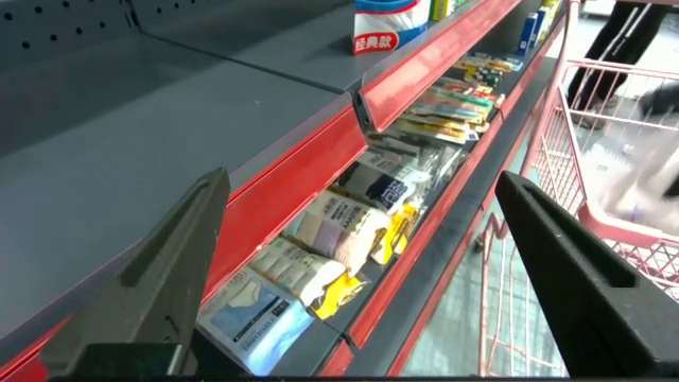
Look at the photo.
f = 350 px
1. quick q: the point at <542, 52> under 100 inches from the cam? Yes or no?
yes
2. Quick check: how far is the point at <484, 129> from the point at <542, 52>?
26.8 inches
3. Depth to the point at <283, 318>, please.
20.4 inches
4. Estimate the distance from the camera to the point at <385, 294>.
24.4 inches
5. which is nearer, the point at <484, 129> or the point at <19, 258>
the point at <19, 258>
